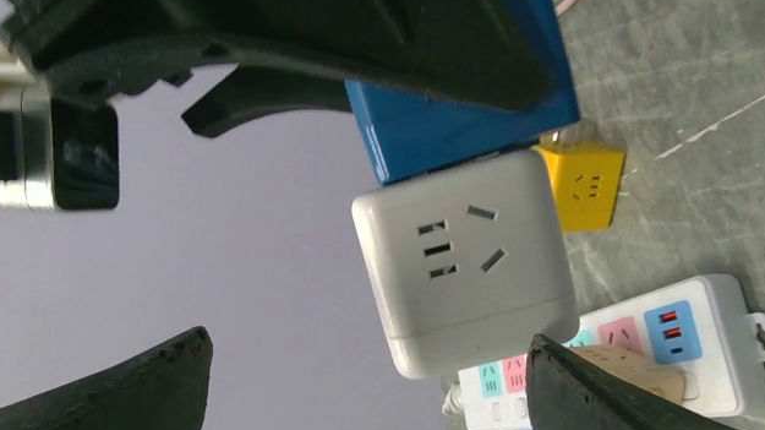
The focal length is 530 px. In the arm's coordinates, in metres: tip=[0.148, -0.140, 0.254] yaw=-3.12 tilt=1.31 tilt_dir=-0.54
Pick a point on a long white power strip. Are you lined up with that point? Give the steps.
Long white power strip: pixel (688, 326)
Where the gripper would land if lowered straight down: (409, 338)
Offset right in the picture ~ -0.084 m, after correcting for the viewing angle (in raw pixels, the point is right of the landing spot)
Offset up in the picture ~ -0.060 m, after correcting for the viewing angle (in raw pixels, the point is above the landing spot)
Picture right, in the arm's axes = (cos(yaw), sin(yaw)) = (cos(-3.12), sin(-3.12)) = (-1.000, -0.022)
Picture up, in the arm's axes = (-sin(yaw), cos(yaw)) = (0.022, -1.000)
Move = offset right * picture right + offset up * picture up = -0.084 * (-1.000, -0.022) + (-0.060) * (0.022, -1.000) = (0.083, 0.062) m
Goal = tip + move = (0.148, -0.140) + (0.083, 0.062) = (0.231, -0.078) m
Distance to move = sqrt(0.083**2 + 0.062**2) = 0.104 m
Lined up (within 0.02 m)? 0.104 >= 0.02, so no
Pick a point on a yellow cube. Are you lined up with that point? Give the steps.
Yellow cube: pixel (584, 164)
Where the gripper would land if lowered straight down: (409, 338)
Offset right in the picture ~ -0.191 m, after correcting for the viewing angle (in raw pixels, the point is right of the landing spot)
Offset up in the picture ~ 0.019 m
Picture right, in the arm's axes = (cos(yaw), sin(yaw)) = (cos(-3.12), sin(-3.12)) = (-1.000, -0.022)
Picture up, in the arm's axes = (-sin(yaw), cos(yaw)) = (0.022, -1.000)
Move = offset right * picture right + offset up * picture up = -0.191 * (-1.000, -0.022) + 0.019 * (0.022, -1.000) = (0.191, -0.015) m
Goal = tip + move = (0.148, -0.140) + (0.191, -0.015) = (0.339, -0.155) m
Distance to move = sqrt(0.191**2 + (-0.015)**2) = 0.192 m
Lined up (within 0.02 m)? 0.192 >= 0.02, so no
